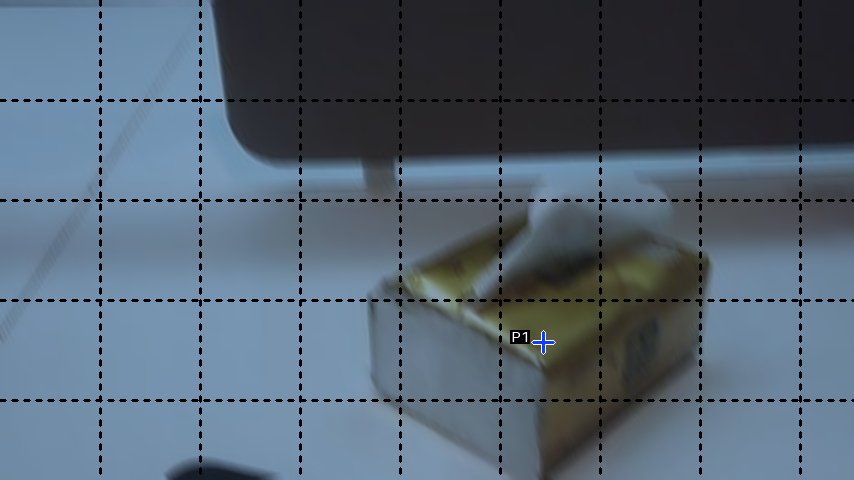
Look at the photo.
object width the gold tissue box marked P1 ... 138 mm
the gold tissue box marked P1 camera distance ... 322 mm
